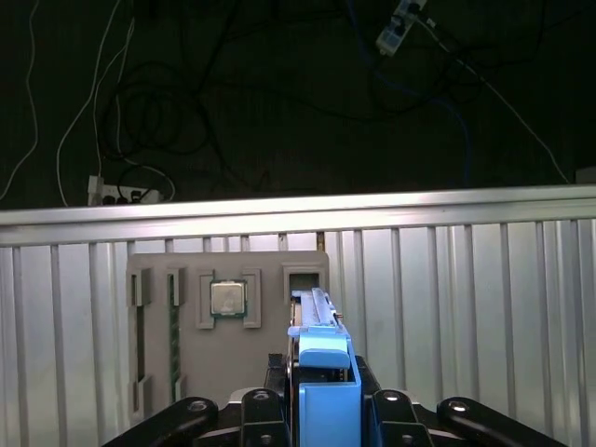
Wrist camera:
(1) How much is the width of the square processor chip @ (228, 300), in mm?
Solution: ~34 millimeters
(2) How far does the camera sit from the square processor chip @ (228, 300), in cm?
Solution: ~36.7 centimeters
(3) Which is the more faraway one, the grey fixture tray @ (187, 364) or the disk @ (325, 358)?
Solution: The grey fixture tray
